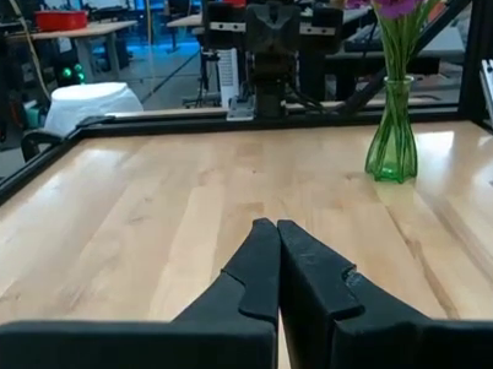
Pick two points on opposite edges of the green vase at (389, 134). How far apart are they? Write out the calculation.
Real span ≈ 12.8 cm
Edge pixels: (386, 80), (392, 180)
Span in the image = √((392 − 386)² + (180 − 80)²) = 100 px
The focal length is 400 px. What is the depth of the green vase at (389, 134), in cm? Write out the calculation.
Depth = focal length × real span / span in the image = 400 × 12.8 / 100 = 51.2 cm
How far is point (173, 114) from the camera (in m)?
0.829
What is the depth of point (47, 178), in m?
0.603
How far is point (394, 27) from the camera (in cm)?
41.1
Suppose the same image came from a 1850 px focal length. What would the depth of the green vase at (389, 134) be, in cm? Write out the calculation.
Depth = focal length × real span / span in the image = 1850 × 12.8 / 100 = 236.8 cm
